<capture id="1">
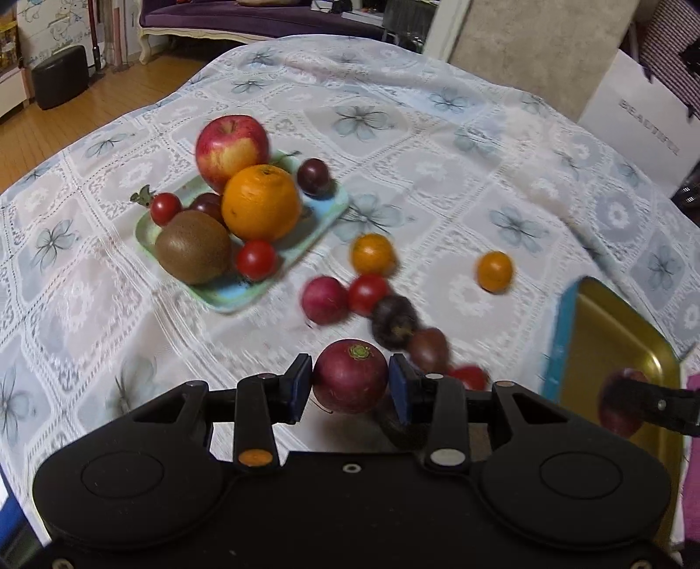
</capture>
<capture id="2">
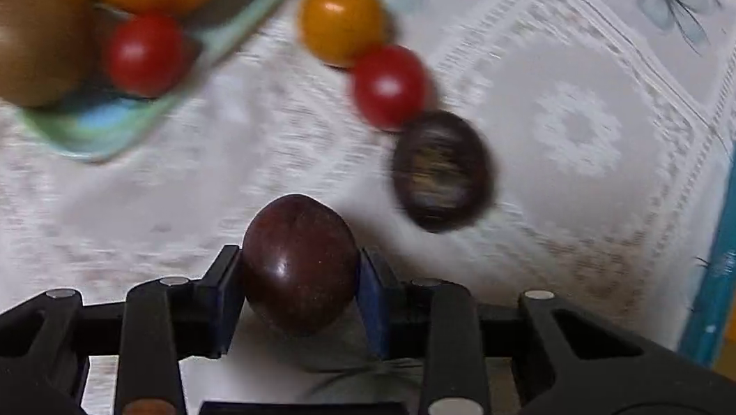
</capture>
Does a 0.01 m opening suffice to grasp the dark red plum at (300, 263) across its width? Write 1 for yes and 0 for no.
0
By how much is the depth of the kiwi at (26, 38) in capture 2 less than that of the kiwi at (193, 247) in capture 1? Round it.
0.04 m
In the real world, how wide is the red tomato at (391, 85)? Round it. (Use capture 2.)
0.03 m
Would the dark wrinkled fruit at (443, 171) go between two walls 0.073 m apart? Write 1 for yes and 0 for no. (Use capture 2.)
1
